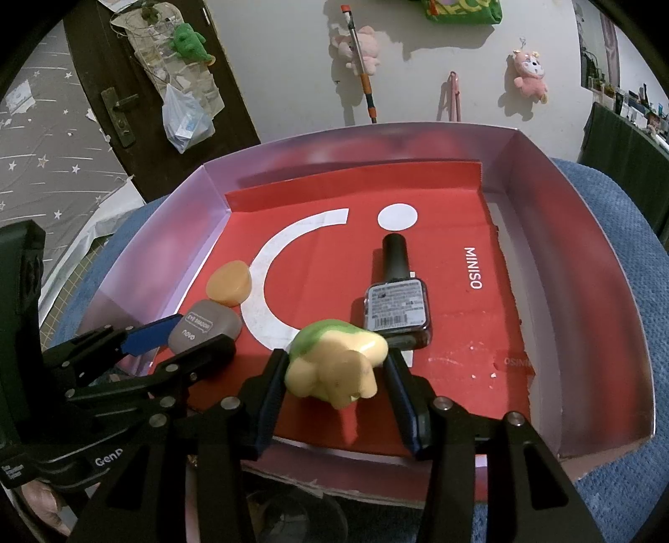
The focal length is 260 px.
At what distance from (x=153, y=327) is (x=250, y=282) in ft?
0.270

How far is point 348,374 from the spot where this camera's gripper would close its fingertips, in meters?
0.036

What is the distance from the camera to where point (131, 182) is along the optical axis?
0.576 metres

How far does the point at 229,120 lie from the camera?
3.298ft

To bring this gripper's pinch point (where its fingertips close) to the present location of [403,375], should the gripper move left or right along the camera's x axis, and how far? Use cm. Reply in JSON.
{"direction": "right", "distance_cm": 2.4}

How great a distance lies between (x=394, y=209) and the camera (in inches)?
7.94

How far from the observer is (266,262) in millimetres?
204

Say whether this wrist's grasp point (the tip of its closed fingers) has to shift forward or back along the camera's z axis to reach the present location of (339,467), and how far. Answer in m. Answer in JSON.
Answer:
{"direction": "back", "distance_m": 0.026}

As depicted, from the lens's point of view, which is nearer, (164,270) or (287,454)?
(287,454)

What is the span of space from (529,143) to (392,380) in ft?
0.613

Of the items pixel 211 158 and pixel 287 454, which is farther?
pixel 211 158

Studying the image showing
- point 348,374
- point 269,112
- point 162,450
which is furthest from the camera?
point 269,112

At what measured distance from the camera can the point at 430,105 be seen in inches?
35.13

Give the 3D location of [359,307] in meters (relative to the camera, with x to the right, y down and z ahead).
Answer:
(0.015, 0.011, 0.158)

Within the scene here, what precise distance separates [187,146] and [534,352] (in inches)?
42.96

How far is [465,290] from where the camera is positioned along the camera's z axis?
0.143m

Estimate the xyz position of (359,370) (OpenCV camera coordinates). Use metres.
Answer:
(0.009, 0.031, 0.095)

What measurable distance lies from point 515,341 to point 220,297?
0.631 feet

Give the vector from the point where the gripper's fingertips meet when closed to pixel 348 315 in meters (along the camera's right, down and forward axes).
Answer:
(0.007, -0.021, 0.028)

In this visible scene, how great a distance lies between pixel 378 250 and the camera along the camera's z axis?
0.183m

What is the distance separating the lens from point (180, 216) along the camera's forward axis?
21.7cm

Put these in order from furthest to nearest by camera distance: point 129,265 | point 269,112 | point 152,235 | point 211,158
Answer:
point 269,112
point 211,158
point 152,235
point 129,265

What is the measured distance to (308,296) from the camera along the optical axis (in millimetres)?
173

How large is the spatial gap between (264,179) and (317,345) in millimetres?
203

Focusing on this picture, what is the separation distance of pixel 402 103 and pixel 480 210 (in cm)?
111.1

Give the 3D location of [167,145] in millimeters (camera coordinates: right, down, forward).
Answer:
(-650, -558, 716)

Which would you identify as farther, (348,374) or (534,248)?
(534,248)
